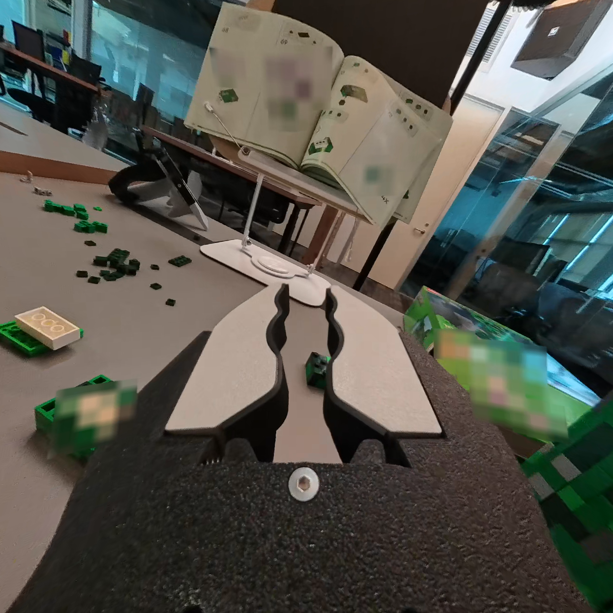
- Is it the case that the spot at [48, 355] lies farther from the camera than the spot at [138, 14]?
- no
- The spot at [351, 93] or the spot at [42, 155]: which one is nearer the camera?
- the spot at [351, 93]
- How far is the spot at [612, 23] from me, looking through this camera? Write numbers in words.
- two hundred fifteen centimetres
- I want to know how far the spot at [432, 176] is from the camera. Write numbers in words.
- three hundred twenty-nine centimetres
- the depth at the spot at [582, 111]? Write numbers in words.
- two hundred fifty-six centimetres
